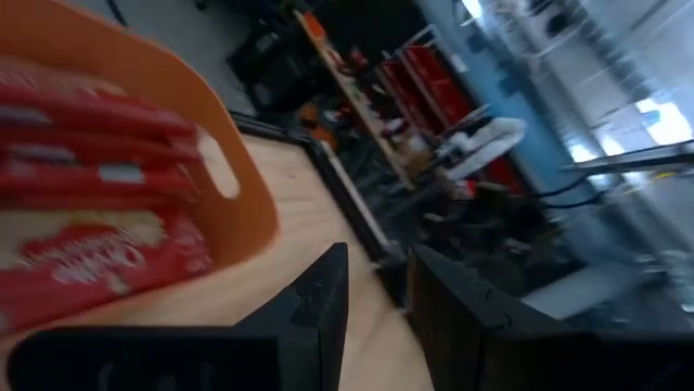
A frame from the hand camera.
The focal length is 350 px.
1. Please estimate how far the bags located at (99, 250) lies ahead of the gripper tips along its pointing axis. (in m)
0.080 meters
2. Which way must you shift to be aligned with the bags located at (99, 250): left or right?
Left
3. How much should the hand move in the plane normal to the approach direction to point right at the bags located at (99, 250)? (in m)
0.154 meters left; 0.040 meters down
